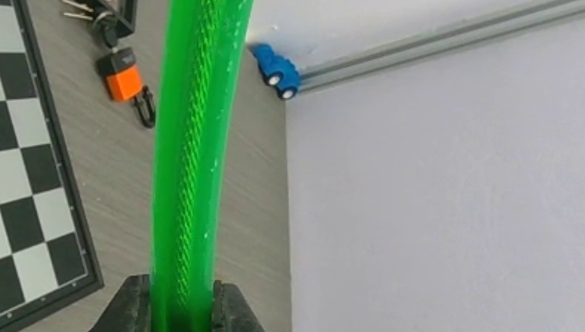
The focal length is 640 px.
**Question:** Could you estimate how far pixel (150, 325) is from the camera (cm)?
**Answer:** 11.0cm

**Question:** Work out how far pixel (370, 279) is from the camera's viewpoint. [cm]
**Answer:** 89.4cm

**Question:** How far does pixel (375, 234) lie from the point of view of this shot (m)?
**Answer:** 0.917m

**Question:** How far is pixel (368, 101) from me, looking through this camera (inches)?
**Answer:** 39.4in

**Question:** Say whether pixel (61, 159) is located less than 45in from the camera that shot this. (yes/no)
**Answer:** Yes

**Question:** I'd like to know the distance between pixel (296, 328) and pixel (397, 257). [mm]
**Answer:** 170mm

